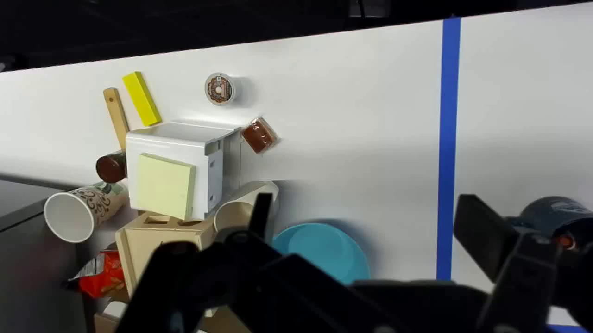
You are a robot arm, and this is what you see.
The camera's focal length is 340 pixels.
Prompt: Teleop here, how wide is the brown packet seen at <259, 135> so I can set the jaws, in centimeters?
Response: 4.9 cm

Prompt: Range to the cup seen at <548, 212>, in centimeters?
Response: 47.1 cm

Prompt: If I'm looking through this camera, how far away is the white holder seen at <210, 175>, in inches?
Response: 18.7 in

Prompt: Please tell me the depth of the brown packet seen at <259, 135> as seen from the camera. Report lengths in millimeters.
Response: 565 mm

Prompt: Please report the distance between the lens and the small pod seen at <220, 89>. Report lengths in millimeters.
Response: 522 mm

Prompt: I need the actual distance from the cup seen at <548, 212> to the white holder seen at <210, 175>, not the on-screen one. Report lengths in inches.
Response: 18.6 in

